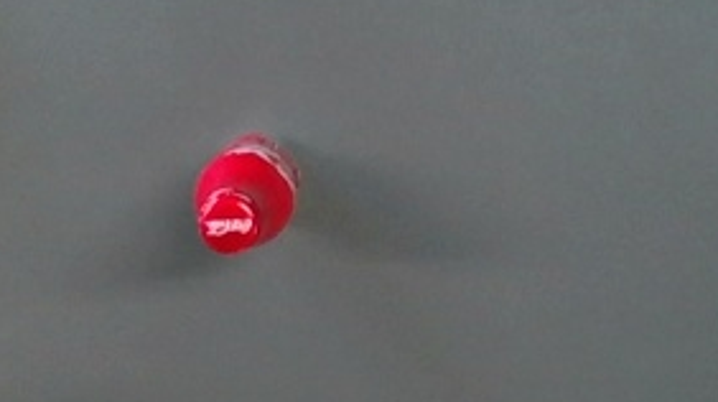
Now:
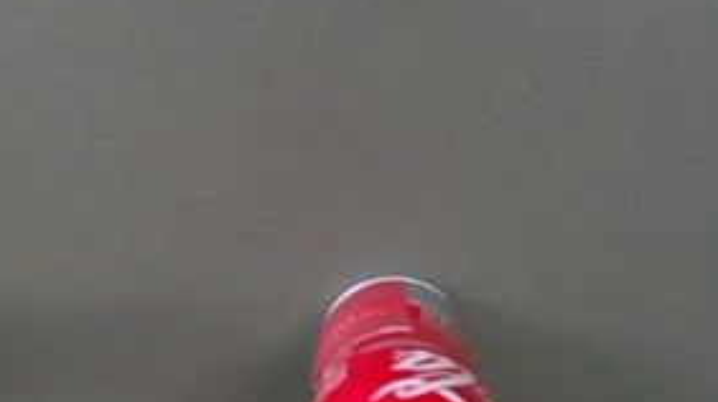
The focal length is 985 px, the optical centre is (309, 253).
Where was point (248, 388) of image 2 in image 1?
[177, 193]
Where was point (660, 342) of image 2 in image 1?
[403, 168]
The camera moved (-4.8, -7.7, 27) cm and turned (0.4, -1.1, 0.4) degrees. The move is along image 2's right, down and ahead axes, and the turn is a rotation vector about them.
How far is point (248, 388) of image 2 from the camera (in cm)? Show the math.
Match in image 1: (177, 193)
Lens distortion: small
With the camera's turn undone = (177, 193) rotated by (-0.4, 1.1, -0.4) degrees = (196, 201)
Disparity in y = 201 - 388 = -187 px
Pixels from centre = 201 - 253 = -52 px
Depth = (focal length * move down - pixels from centre * move ahead) / disparity = (985 * (-7.7) - (-52) * 27) / (-187) = (-7584.5 - (-1404)) / (-187) = -6180.5 / (-187) = 33.1 cm
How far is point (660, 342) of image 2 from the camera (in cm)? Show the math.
Match in image 1: (403, 168)
Lens distortion: small
With the camera's turn undone = (403, 168) rotated by (-0.4, 1.1, -0.4) degrees = (421, 174)
Disparity in x = 421 - 660 = -239 px
Pixels from centre = 421 - 309 = 112 px
Depth = (focal length * move right - pixels from centre * move ahead) / disparity = (985 * (-4.8) - 112 * 27) / (-239) = (-4728 - 3024) / (-239) = -7752 / (-239) = 32.4 cm
